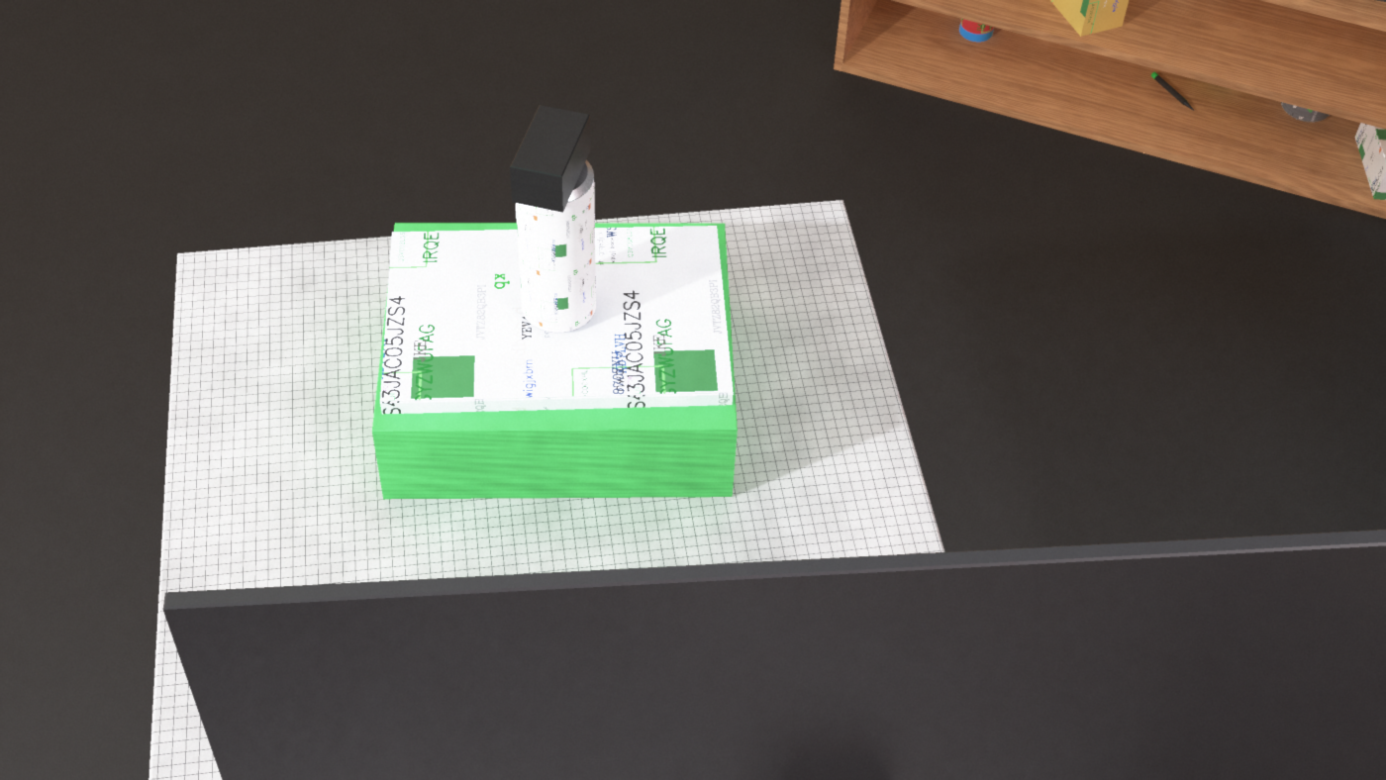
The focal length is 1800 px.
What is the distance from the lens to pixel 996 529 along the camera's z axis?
2.183 metres

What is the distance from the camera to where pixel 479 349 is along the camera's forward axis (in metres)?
1.266

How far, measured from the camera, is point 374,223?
249.3cm

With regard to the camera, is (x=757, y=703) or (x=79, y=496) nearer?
(x=757, y=703)

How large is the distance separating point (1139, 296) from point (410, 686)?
1867 mm

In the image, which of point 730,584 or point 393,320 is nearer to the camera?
point 730,584

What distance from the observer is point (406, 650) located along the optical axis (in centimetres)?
72.3

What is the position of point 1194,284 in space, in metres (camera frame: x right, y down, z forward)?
(0.687, -0.145, 2.464)

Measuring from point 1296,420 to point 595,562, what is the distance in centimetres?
134.9

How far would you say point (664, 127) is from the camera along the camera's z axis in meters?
2.642

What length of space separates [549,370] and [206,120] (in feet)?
5.064

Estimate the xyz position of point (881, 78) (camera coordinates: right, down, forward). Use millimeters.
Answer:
(285, -471, 2719)

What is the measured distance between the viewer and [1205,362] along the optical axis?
2370 mm

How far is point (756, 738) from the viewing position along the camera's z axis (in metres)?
0.801

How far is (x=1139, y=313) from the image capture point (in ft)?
7.957

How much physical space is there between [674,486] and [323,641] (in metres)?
0.593

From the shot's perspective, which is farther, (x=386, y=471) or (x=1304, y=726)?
(x=386, y=471)
